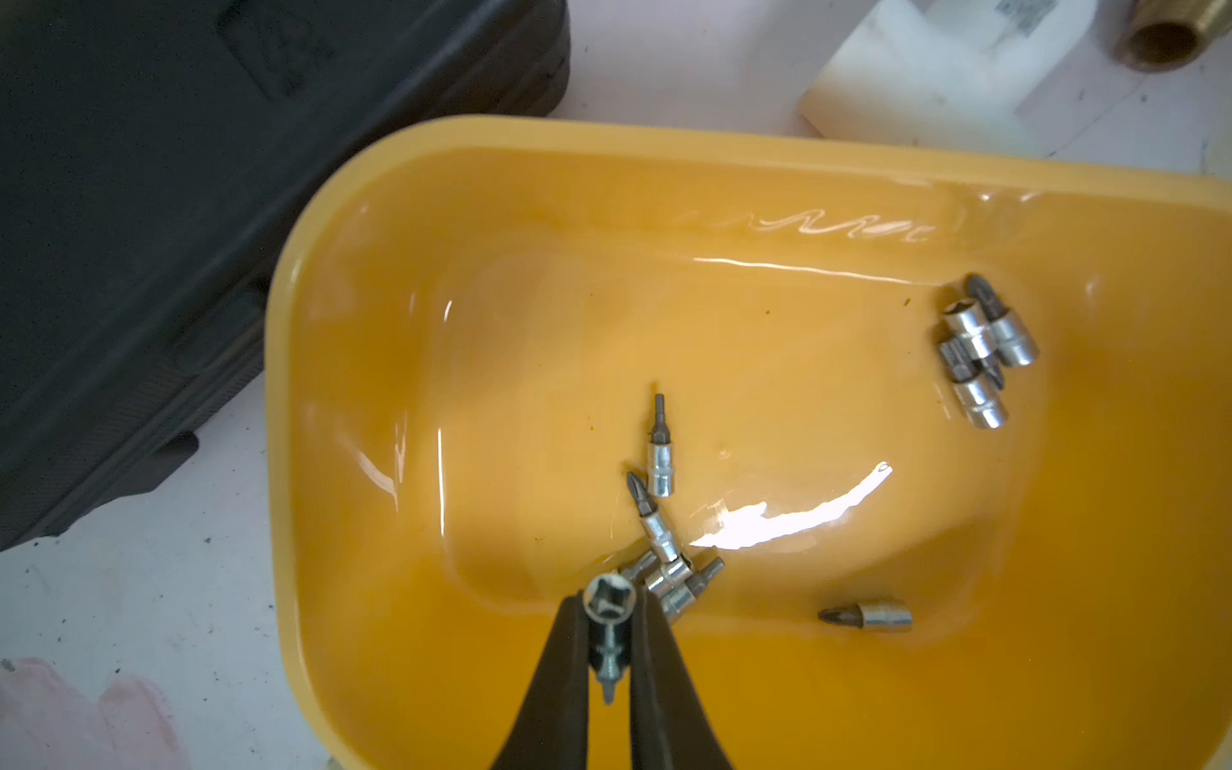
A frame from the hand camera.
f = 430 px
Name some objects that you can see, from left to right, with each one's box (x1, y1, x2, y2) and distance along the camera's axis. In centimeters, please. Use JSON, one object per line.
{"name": "yellow plastic bin", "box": [266, 118, 1232, 770], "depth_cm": 16.0}
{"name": "white plastic part", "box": [800, 0, 1097, 157], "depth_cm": 11.3}

